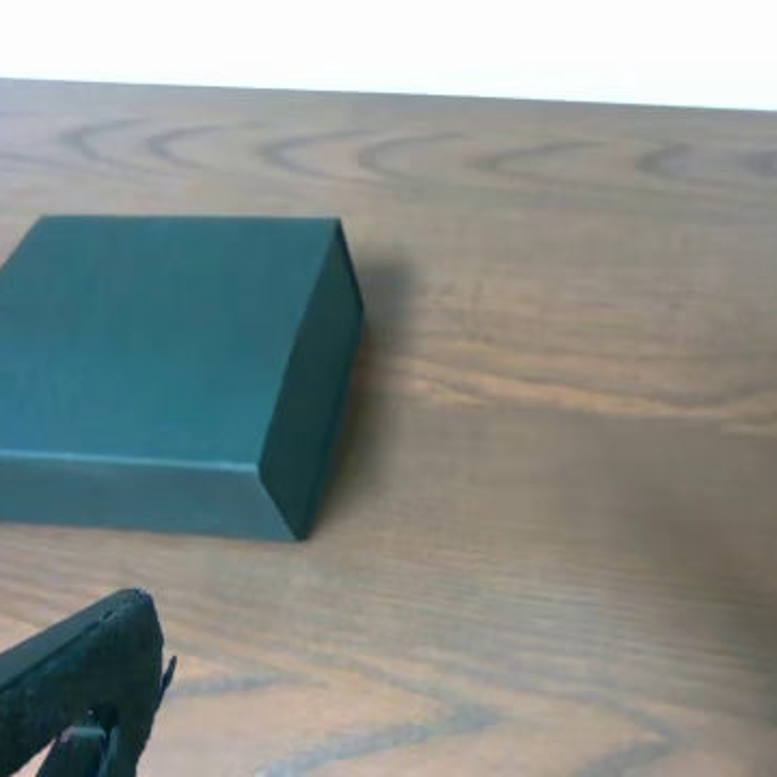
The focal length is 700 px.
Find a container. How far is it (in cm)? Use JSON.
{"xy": [130, 370], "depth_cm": 36.3}
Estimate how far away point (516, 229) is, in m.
0.540
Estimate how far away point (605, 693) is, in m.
0.339
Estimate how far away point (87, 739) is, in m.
0.083
